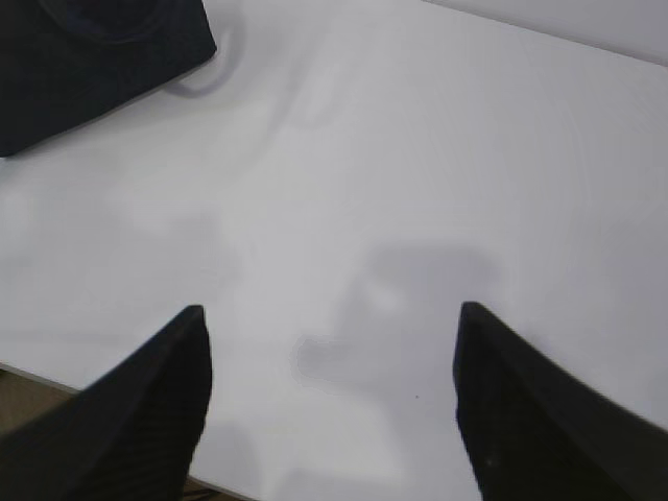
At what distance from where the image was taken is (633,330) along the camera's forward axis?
40.1 cm

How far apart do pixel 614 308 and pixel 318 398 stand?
24.6cm

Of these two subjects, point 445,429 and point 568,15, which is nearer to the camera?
point 445,429

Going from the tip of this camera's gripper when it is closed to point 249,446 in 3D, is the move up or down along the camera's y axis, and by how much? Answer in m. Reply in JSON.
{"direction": "down", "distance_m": 0.109}

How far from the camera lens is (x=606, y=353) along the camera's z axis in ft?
1.269

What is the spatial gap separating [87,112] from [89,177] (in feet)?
0.198

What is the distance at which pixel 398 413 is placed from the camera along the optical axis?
0.344 m

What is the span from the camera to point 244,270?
1.287 ft

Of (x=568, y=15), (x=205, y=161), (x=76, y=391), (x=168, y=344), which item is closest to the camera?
(x=168, y=344)

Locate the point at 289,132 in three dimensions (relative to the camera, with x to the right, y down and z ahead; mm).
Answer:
(-44, -94, 481)

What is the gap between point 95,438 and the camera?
68 millimetres

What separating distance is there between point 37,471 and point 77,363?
31.5cm

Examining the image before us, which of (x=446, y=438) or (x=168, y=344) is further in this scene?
(x=446, y=438)

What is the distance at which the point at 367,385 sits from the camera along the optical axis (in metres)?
0.352

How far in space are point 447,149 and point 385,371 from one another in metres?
0.231

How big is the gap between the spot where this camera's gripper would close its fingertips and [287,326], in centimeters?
25.5

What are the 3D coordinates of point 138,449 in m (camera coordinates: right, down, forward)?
(-0.029, 0.032, 0.076)

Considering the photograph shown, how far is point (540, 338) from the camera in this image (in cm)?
38.8

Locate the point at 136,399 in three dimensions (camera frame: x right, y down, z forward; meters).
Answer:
(-0.031, 0.026, 0.079)

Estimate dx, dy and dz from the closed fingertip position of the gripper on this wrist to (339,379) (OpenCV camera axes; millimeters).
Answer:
(3, 76, 231)

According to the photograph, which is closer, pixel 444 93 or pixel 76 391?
pixel 76 391

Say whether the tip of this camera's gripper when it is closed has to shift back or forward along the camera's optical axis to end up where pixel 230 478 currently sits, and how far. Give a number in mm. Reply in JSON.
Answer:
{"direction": "forward", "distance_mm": 190}

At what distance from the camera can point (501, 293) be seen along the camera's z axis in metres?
0.406

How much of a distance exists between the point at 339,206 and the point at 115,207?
0.181m

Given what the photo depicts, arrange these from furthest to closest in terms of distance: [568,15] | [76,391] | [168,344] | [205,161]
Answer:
[568,15], [205,161], [76,391], [168,344]

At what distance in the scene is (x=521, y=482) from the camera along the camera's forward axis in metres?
0.083
